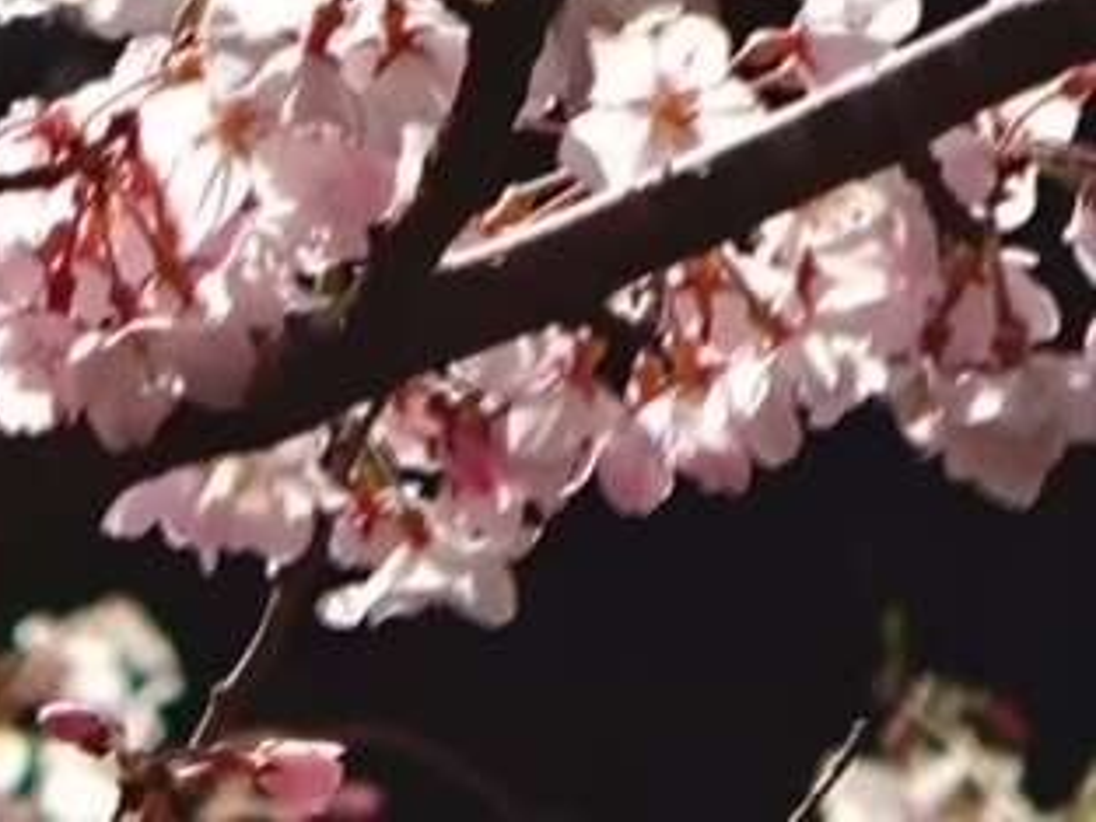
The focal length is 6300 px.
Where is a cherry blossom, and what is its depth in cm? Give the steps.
Position in the image: (656, 99)
Endpoints: (569, 166), (726, 47)
Apparent size = sqrt((726 - 569)**2 + (166 - 47)**2) = 197 px
Real size ~ 3.4 cm
Depth = focal length * real size / apparent size = 6300 * 3.4 / 197 = 108.7 cm
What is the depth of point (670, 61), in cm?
109.0
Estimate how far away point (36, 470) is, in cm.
104.1
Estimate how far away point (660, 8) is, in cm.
110.6
